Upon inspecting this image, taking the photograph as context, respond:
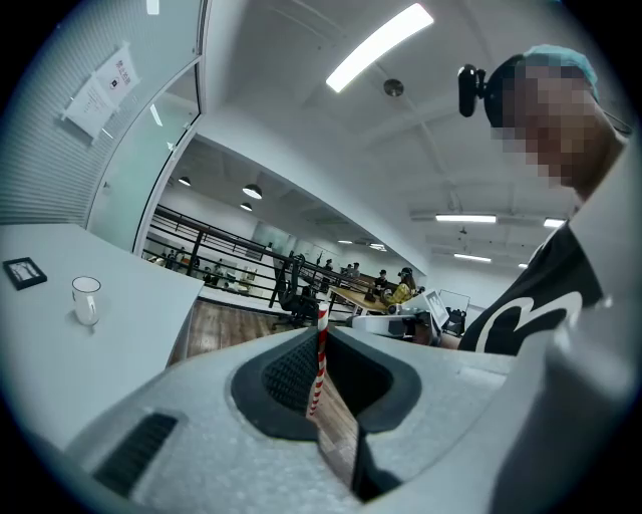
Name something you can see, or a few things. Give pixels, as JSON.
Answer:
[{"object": "straw", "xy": [321, 351]}]

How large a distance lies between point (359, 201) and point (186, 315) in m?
3.29

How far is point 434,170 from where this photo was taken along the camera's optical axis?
244.9 cm

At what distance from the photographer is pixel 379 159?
9.522ft

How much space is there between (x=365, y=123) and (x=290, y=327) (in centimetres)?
372.0

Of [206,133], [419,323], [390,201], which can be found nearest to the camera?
[419,323]

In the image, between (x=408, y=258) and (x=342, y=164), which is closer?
(x=342, y=164)

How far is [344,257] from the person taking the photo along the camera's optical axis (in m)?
5.49

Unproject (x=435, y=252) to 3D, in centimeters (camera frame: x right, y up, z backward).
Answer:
(449.9, 7.5, -513.6)

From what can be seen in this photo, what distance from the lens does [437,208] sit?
11.215 ft

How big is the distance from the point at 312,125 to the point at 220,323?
137.97 inches

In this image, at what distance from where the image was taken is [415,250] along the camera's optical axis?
15.430ft

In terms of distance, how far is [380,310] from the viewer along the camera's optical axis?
7.249 ft

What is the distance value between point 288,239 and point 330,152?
3.39 metres

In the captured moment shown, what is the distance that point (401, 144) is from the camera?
2301 mm

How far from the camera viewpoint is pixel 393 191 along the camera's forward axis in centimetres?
372.3

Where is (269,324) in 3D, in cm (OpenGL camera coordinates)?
(-75.6, -102.5, -202.2)

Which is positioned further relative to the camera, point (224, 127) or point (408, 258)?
point (408, 258)
